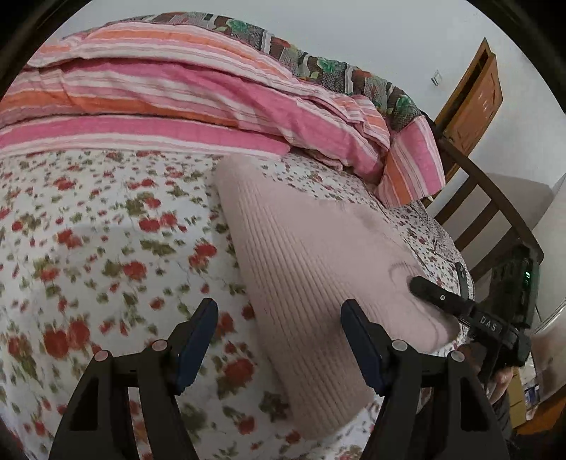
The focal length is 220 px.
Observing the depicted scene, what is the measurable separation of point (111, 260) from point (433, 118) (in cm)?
167.8

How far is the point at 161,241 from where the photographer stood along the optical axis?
7.18 inches

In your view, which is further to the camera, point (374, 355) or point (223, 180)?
point (223, 180)

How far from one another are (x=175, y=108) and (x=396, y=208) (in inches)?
24.82

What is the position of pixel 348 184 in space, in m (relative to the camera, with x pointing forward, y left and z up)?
(0.527, -0.178, 0.160)

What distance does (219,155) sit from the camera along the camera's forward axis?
1.133 feet

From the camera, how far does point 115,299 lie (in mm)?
123

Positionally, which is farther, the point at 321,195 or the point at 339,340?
the point at 321,195

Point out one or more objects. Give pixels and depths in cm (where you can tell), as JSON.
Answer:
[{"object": "pale pink ribbed garment", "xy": [301, 247]}, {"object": "dark flowered blanket", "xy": [318, 67], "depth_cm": 45.5}, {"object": "flowered bedsheet", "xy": [105, 230], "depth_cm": 15.9}, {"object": "brown door", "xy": [477, 95]}]

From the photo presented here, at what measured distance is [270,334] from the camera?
14.3 centimetres

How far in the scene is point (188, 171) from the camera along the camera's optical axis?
0.28m

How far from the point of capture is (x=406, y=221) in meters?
0.54

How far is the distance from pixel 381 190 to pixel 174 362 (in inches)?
24.88

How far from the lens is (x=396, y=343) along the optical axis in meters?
0.07

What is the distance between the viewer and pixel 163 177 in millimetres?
250

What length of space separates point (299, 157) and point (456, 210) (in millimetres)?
576

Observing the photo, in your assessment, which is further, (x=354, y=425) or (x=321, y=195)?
(x=321, y=195)

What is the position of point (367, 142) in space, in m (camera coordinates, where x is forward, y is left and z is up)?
(0.525, -0.247, 0.291)
